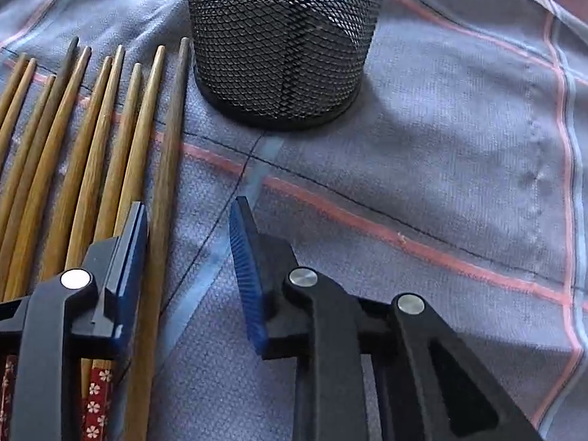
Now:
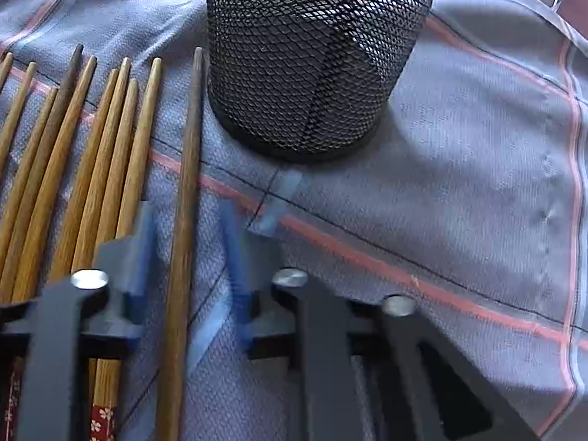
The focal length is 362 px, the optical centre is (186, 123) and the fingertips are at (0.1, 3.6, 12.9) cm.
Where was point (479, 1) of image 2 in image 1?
out of view
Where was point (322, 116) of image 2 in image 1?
[301, 84]
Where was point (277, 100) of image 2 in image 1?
[257, 72]
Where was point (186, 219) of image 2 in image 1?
[169, 185]
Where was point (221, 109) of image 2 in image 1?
[204, 85]
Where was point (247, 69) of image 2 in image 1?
[227, 45]
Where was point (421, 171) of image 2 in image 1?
[402, 136]
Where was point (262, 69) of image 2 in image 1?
[242, 44]
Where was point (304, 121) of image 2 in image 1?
[284, 90]
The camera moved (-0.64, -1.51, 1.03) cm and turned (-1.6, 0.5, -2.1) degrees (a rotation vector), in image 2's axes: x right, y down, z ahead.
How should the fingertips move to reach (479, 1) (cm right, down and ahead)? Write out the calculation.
In image 1: out of view, so can't triangulate
Depth by eye ≈ 17.9 cm
Right of the camera ≈ 20.4 cm
Down from the camera ≈ -8.5 cm
From the fingertips = (right, down, depth) − fingertips = (20.4, -8.5, 17.9) − (0.1, 3.6, 12.9) = (20.3, -12.1, 5.0) cm
If I closed now, would that point be between the fingertips? no
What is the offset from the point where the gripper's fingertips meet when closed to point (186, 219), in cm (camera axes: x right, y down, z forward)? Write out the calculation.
In image 1: (169, 185)
Lens distortion: small
With the camera's turn undone = (169, 185) rotated by (1.6, -0.5, 2.1) degrees = (164, 174)
Shift in y = 174 − 219 = -45 px
Pixels from centre = 174 − 123 = 51 px
Depth = (focal length × move down − pixels from centre × move ahead) / shift = (362 × (-1.51) − 51 × 1.03) / (-45) = (-546.62 − 52.53) / (-45) = -599.15 / (-45) = 13.3 cm
Right of the camera = (x − centre x) × depth / focal length = (186 − 186) × 13.3 / 362 = 0.0 cm
Down from the camera = (y − centre y) × depth / focal length = (219 − 123) × 13.3 / 362 = 3.5 cm
From the fingertips = (right, down, depth) − fingertips = (0.0, 3.5, 13.3) − (0.1, 3.6, 12.9) = (-0.1, -0.1, 0.4) cm
If I closed now, would that point be between the fingertips? yes
